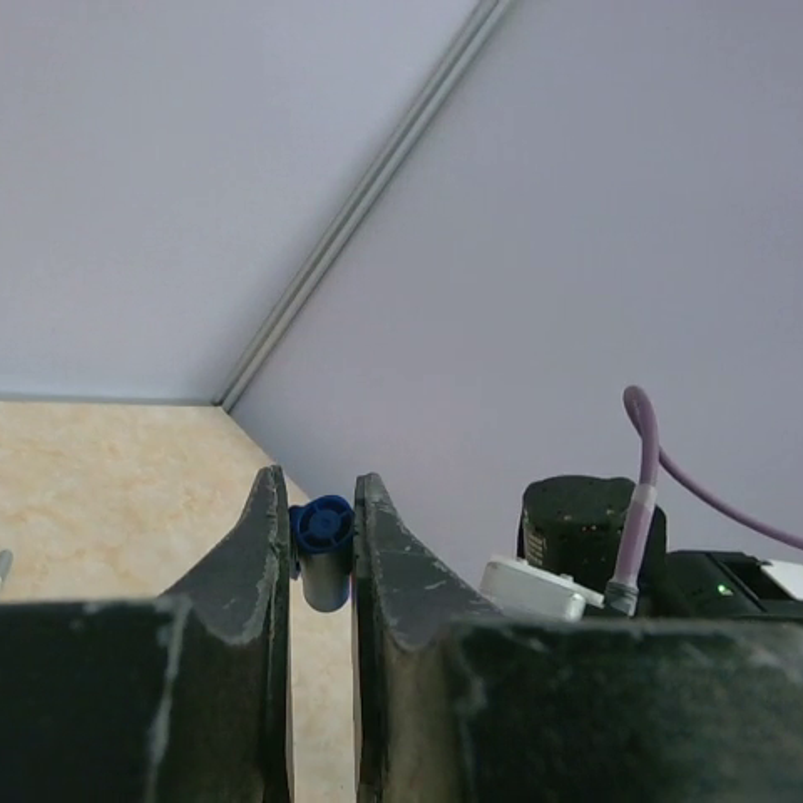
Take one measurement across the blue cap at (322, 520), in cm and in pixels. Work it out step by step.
True span ≈ 1.0 cm
Edge pixels: (320, 498), (325, 551)
Span in pixels = √((325 - 320)² + (551 - 498)²) = 53 px
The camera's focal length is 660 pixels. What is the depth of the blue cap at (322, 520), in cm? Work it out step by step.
Distance = focal length × true span / span in pixels = 660 × 1.0 / 53 = 12.5 cm
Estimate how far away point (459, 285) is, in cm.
88.1
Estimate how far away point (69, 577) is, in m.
0.53
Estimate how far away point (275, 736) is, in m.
0.08
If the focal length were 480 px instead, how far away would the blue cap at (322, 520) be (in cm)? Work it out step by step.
Distance = focal length × true span / span in pixels = 480 × 1.0 / 53 = 9.1 cm
